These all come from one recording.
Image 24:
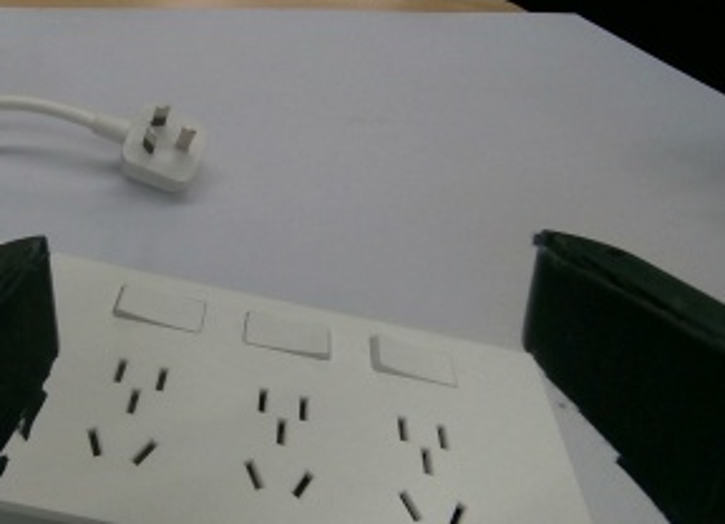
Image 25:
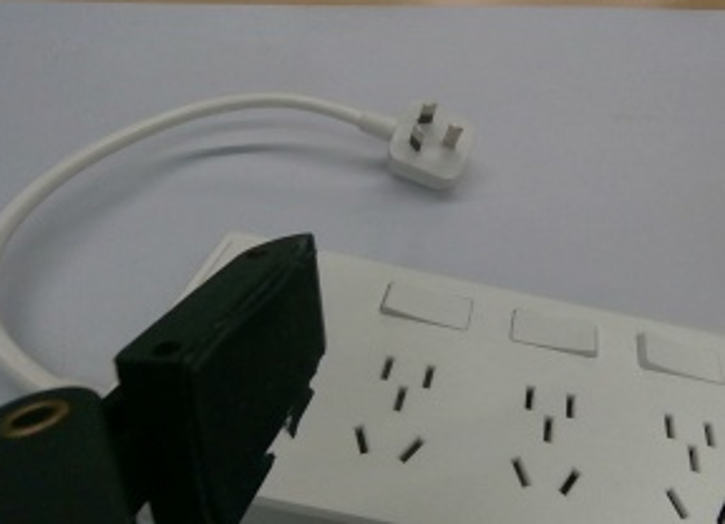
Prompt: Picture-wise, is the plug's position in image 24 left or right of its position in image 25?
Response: left

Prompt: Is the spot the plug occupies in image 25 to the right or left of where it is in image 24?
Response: right

